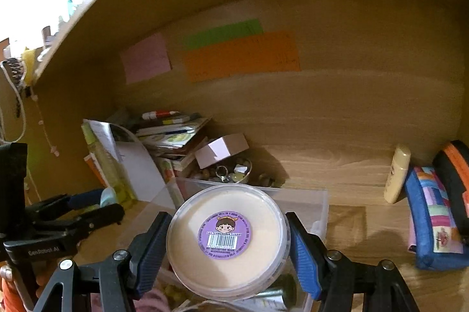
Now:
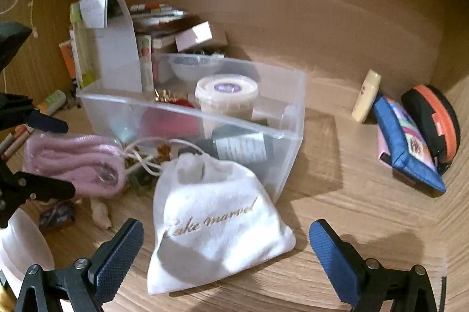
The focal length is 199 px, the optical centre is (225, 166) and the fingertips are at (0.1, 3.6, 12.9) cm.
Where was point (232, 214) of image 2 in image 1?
out of view
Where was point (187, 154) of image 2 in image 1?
out of view
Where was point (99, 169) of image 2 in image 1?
[149, 310]
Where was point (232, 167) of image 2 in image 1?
out of view
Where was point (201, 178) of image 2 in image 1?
out of view
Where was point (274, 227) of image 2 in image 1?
out of view
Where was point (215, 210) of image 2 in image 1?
out of view
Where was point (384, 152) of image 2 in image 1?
[412, 244]
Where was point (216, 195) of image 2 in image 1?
out of view
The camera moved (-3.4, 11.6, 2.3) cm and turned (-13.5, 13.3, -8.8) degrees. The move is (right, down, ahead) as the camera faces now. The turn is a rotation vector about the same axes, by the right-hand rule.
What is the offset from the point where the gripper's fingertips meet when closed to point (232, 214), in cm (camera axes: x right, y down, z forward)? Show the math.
Same point in image 1: out of view, so can't triangulate
Estimated depth ~ 12.9 cm
Right of the camera = (x - centre x) * depth / focal length = (232 - 225) * 12.9 / 199 = 0.5 cm
Down from the camera = (y - centre y) * depth / focal length = (214 - 166) * 12.9 / 199 = 3.1 cm
From the fingertips = (right, down, depth) - fingertips = (0.5, 3.1, 12.9) - (0.1, 3.6, 12.9) = (0.4, -0.5, 0.0) cm
If I closed now, would that point be between the fingertips? yes
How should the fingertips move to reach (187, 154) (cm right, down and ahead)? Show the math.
Same point in image 1: out of view, so can't triangulate
Estimated depth ~ 14.7 cm
Right of the camera = (x - centre x) * depth / focal length = (187 - 225) * 14.7 / 199 = -2.8 cm
Down from the camera = (y - centre y) * depth / focal length = (154 - 166) * 14.7 / 199 = -0.9 cm
From the fingertips = (right, down, depth) - fingertips = (-2.8, -0.9, 14.7) - (0.1, 3.6, 12.9) = (-2.9, -4.5, 1.8) cm
If I closed now, would that point be between the fingertips? no
